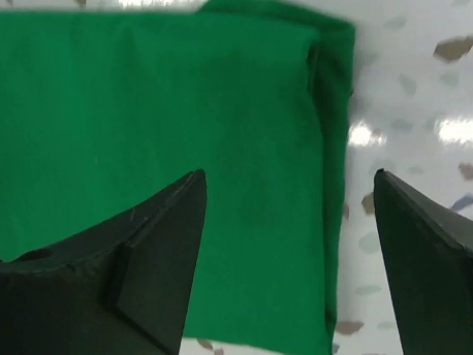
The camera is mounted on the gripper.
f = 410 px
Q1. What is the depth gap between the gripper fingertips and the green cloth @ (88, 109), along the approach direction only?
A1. 8.0 cm

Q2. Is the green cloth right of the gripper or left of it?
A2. left

